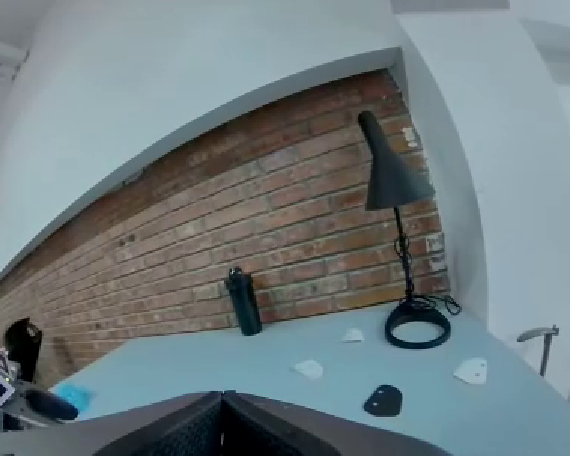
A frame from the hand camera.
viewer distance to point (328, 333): 55 cm.
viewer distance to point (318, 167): 70 cm.
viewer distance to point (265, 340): 57 cm.
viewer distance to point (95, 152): 67 cm.
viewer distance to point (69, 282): 87 cm.
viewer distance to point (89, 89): 67 cm.
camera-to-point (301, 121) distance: 71 cm.
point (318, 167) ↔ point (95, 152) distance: 79 cm.
